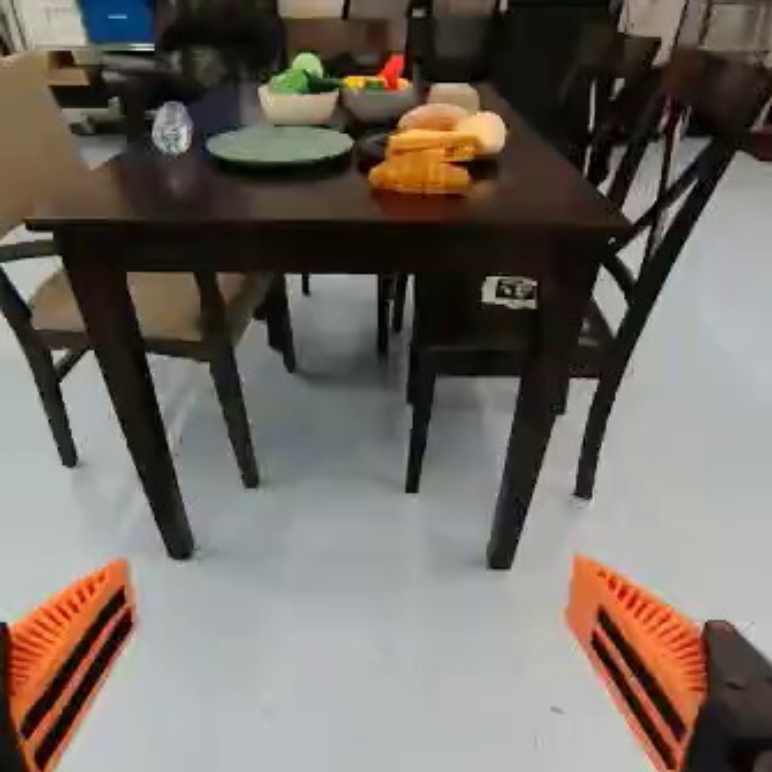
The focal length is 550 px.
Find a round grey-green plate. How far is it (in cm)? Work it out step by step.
Location: (266, 148)
Edges: (208, 147), (351, 147)
Size in the image = 351 - 208 = 143 px
True size ≈ 23.6 cm
Depth = focal length · true size / size in the image = 550 · 23.6 / 143 = 90.8 cm
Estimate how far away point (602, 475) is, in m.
1.327
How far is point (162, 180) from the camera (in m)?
0.812
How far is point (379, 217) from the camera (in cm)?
68.9
